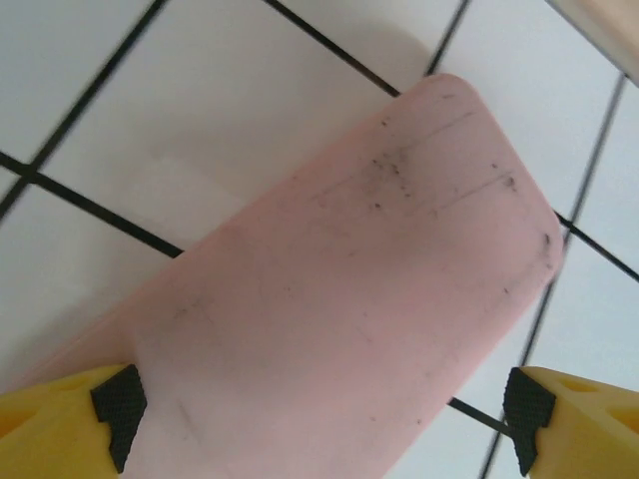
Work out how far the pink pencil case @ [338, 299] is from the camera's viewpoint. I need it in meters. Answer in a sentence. The depth of the pink pencil case @ [338, 299] is 0.12 m.
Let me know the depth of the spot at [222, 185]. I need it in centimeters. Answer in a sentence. The z-distance from the camera to the spot at [222, 185] is 13 cm.
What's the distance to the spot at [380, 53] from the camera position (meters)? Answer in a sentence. The spot at [380, 53] has a depth from the camera of 0.16 m.
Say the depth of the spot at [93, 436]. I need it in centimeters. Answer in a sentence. The distance between the lens and the spot at [93, 436] is 8 cm.
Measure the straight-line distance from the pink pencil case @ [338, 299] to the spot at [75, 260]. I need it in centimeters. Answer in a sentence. The estimated distance from the spot at [75, 260] to the pink pencil case @ [338, 299] is 8 cm.
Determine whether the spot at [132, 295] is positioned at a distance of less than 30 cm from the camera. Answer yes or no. yes
